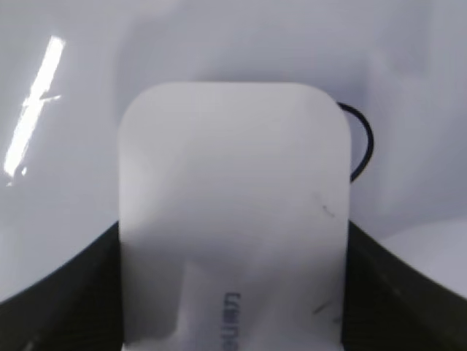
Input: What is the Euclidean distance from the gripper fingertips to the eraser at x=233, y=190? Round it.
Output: About 0.03 meters straight-line.
